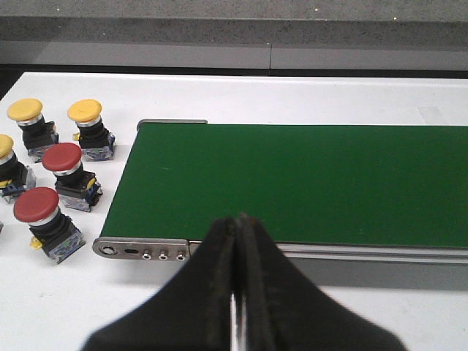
Taking image rows numbered from the top, is the row of the red button located at <36, 204> minus the row of the yellow button located at <83, 111> positive or negative?
positive

Would the horizontal pixel coordinate of the centre be smaller than that of the yellow button located at <83, 111>?
no

